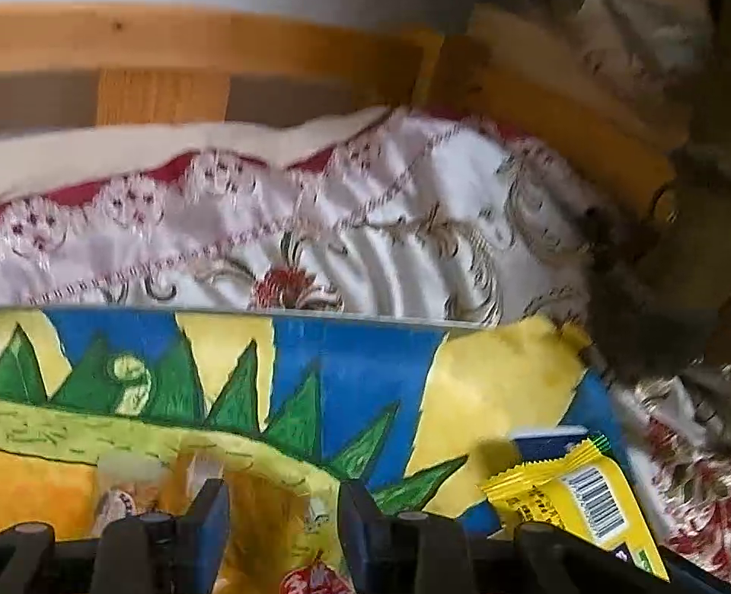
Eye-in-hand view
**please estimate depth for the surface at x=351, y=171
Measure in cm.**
46.0 centimeters

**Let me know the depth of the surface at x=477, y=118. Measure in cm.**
48.1 centimeters

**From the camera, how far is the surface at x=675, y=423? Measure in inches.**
11.9 inches

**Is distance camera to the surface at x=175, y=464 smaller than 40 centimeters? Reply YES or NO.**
YES

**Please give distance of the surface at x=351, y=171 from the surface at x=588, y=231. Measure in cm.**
19.5 centimeters

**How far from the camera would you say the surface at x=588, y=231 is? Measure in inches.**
15.7 inches

